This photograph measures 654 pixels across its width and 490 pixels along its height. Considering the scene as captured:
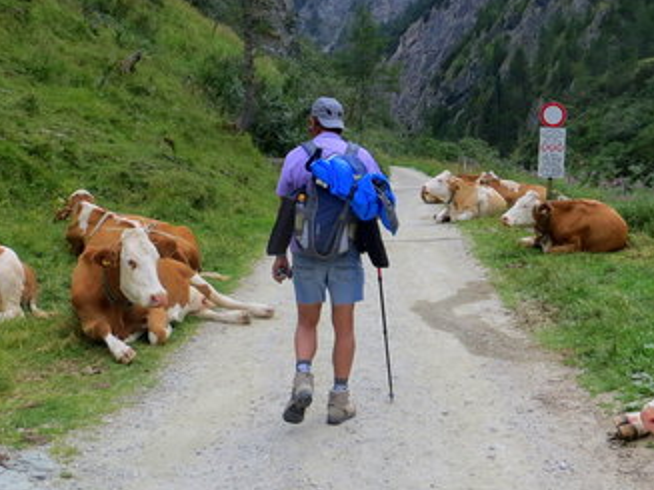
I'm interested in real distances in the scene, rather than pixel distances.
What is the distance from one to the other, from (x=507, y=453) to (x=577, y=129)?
72957 millimetres

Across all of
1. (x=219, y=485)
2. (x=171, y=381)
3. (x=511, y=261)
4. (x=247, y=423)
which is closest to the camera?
(x=219, y=485)

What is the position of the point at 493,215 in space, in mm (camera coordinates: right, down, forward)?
(3775, -710, 17363)

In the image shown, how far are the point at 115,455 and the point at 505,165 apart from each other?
32.4 meters

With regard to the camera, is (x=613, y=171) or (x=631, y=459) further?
(x=613, y=171)

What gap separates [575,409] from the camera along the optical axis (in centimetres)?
568

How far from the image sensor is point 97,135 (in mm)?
14695

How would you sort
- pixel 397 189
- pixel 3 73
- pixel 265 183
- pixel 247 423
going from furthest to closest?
pixel 397 189 → pixel 265 183 → pixel 3 73 → pixel 247 423

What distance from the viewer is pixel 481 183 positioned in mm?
18198

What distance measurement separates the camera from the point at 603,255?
437 inches

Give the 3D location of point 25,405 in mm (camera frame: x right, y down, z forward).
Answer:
(-2205, 1148, 5770)

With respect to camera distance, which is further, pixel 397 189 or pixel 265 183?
pixel 397 189

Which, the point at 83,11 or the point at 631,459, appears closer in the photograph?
the point at 631,459

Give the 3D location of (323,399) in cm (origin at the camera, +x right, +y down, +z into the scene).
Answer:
(-3, 116, 603)

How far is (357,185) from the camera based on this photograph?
204 inches

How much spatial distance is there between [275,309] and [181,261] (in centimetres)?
140

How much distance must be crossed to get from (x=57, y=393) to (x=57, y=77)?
1226 centimetres

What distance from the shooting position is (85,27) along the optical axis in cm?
2060

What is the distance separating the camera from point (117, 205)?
1238cm

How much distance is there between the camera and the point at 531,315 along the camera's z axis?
8510 millimetres

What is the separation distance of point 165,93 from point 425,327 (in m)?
13.7

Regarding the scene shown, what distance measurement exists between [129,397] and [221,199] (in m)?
8.99

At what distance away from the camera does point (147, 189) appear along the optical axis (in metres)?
13.2
